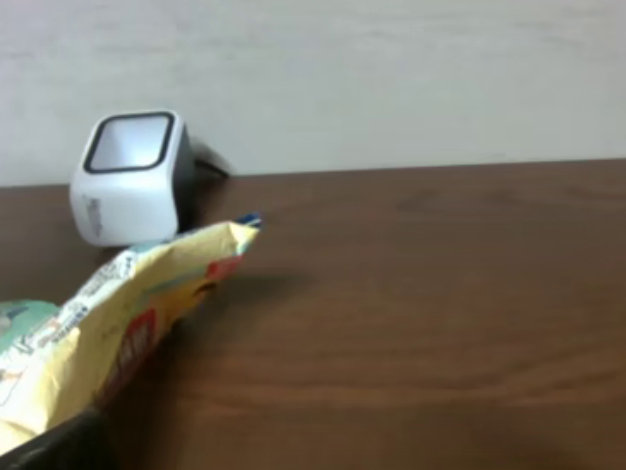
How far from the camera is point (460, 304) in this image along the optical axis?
1.273 feet

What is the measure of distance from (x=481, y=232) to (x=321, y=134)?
0.220 metres

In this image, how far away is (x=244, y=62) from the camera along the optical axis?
585mm

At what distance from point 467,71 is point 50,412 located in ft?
1.566

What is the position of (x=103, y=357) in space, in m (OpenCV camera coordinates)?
(-0.102, 0.061, 0.288)

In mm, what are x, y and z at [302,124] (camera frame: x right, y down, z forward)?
(-9, -118, 608)

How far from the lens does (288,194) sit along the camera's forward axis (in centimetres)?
58.9

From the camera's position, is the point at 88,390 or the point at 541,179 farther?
the point at 541,179

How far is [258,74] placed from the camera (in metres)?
0.589

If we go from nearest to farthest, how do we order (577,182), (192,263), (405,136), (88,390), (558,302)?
1. (88,390)
2. (192,263)
3. (558,302)
4. (577,182)
5. (405,136)

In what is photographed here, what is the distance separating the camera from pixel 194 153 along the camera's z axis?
0.641 m

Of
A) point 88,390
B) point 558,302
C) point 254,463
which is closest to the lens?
point 88,390

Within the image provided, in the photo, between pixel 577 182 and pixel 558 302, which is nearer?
pixel 558 302

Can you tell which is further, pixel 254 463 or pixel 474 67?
pixel 474 67

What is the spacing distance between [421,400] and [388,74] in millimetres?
365

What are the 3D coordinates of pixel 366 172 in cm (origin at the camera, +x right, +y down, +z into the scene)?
(6.1, -6.9, 61.7)

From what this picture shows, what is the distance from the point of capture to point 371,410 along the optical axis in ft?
1.026

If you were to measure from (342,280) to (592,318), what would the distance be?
18.6 cm

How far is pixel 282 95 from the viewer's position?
595mm

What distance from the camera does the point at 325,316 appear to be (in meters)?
0.398

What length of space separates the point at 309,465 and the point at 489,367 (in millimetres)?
124

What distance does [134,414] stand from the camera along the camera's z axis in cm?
34.0

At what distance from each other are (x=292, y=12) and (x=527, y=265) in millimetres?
332
